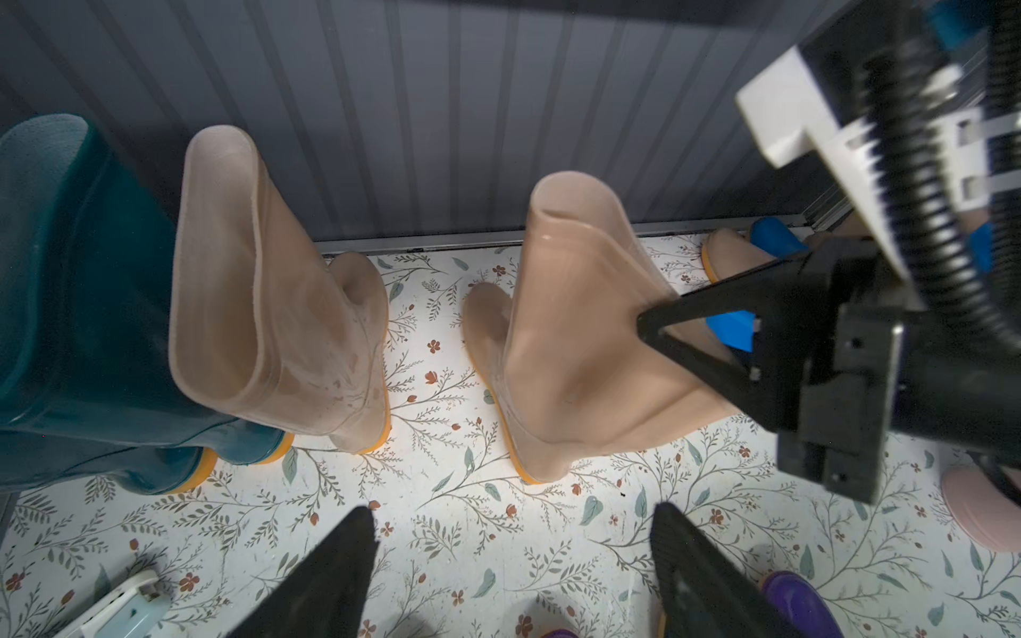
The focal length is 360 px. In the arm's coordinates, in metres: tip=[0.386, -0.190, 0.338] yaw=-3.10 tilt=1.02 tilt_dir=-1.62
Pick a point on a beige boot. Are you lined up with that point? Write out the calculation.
Beige boot: pixel (590, 395)
Spot straight below the gripper: (465, 542)
Gap right in the picture ≈ 0.080 m
Gap up in the picture ≈ 0.086 m
Picture right, in the arm's axes = (cos(yaw), sin(yaw)) = (cos(-3.10), sin(-3.10)) = (-0.999, -0.042)
Picture up, in the arm's axes = (-sin(yaw), cos(yaw)) = (0.042, -0.999)
Move = gap right × picture right + gap up × picture up = 0.080 × (-0.999, -0.042) + 0.086 × (0.042, -0.999) = (-0.076, -0.089) m
Goal = tip + move = (0.386, -0.190) + (-0.076, -0.089) = (0.310, -0.279) m
Distance to move = √((-0.076)² + (-0.089)²) = 0.117 m
Lined up (within 0.02 m)? 0.117 ≥ 0.02, so no
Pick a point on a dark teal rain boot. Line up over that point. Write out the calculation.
Dark teal rain boot: pixel (86, 231)
Spot straight below the gripper: (465, 542)
Gap right in the picture ≈ -0.217 m
Gap up in the picture ≈ 0.128 m
Picture right, in the arm's axes = (cos(yaw), sin(yaw)) = (cos(-3.10), sin(-3.10)) = (-0.999, -0.042)
Picture up, in the arm's axes = (-sin(yaw), cos(yaw)) = (0.042, -0.999)
Move = gap right × picture right + gap up × picture up = -0.217 × (-0.999, -0.042) + 0.128 × (0.042, -0.999) = (0.222, -0.119) m
Goal = tip + move = (0.386, -0.190) + (0.222, -0.119) = (0.608, -0.309) m
Distance to move = √(0.222² + (-0.119)²) = 0.252 m
Lined up before the move (within 0.02 m)? 0.252 ≥ 0.02, so no
